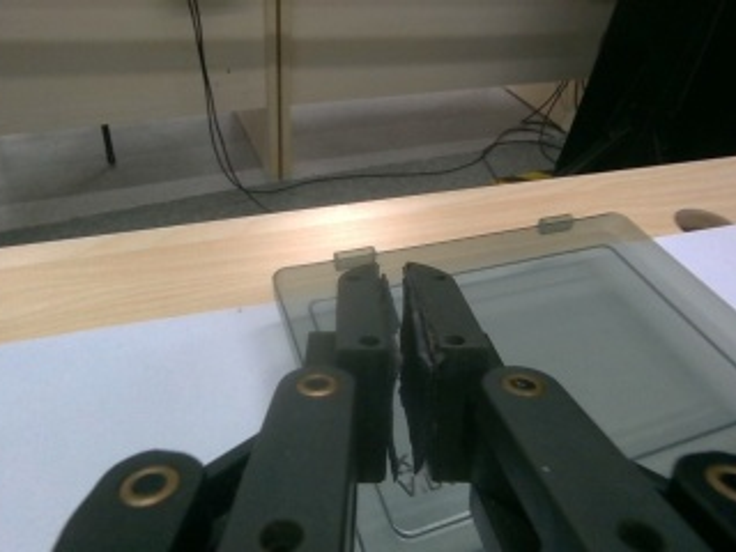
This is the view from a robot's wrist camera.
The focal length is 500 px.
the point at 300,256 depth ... 316 millimeters.
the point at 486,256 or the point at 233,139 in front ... The point at 486,256.
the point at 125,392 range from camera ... 207 millimeters.
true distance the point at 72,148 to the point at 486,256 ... 1611 millimeters.
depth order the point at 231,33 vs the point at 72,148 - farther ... The point at 72,148.
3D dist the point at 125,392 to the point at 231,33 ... 1168 millimeters.
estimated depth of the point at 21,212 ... 1288 millimeters.
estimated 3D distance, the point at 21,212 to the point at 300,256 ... 1326 millimeters.
